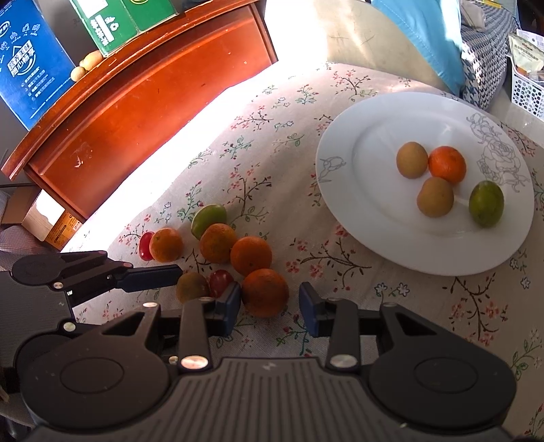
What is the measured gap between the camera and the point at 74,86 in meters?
0.214

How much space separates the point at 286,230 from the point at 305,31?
13.28 inches

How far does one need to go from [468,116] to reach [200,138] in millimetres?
334

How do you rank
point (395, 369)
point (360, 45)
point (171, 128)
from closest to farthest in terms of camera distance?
point (395, 369)
point (360, 45)
point (171, 128)

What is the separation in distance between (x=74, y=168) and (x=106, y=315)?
0.227 meters

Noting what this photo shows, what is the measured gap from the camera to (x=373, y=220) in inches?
6.66

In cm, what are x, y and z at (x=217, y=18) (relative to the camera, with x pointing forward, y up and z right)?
(28.8, 32.8, -7.9)

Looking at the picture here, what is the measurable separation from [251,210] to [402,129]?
0.550 ft

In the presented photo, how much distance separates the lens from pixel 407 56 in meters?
0.223

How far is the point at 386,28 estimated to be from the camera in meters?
0.211

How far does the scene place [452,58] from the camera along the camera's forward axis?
18.3cm

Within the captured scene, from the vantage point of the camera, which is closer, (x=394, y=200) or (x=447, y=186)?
(x=447, y=186)

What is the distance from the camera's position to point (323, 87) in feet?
0.968

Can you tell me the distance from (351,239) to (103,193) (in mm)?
366

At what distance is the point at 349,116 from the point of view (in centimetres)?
22.7

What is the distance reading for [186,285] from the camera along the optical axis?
178mm

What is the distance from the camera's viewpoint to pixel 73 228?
44.2 cm

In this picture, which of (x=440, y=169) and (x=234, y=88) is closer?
(x=440, y=169)

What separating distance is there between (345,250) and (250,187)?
0.110m

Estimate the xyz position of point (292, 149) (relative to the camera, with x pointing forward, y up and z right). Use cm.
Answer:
(24.8, 8.0, 2.5)

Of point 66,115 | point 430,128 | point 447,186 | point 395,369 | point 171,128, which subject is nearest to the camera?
point 395,369

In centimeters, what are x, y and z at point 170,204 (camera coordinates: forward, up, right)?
(27.0, 2.7, -11.0)

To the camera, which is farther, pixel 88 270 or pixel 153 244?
pixel 153 244
